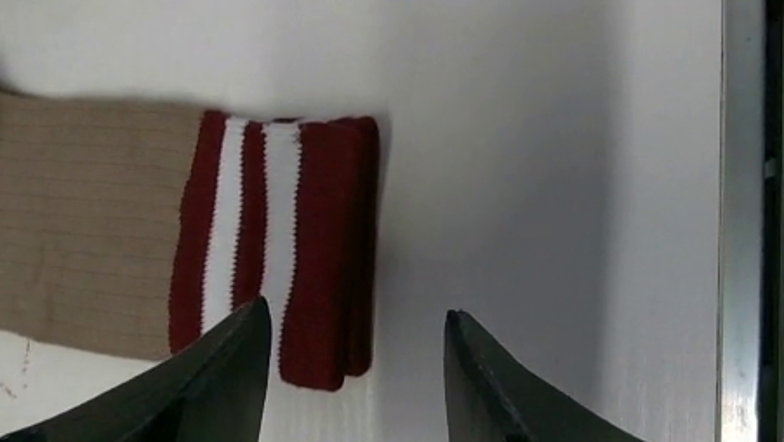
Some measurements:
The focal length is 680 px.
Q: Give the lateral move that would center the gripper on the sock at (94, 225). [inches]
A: left: 3.4
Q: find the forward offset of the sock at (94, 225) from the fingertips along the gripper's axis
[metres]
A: 0.058
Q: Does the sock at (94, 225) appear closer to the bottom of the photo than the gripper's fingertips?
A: no
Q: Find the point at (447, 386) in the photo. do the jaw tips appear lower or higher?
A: higher
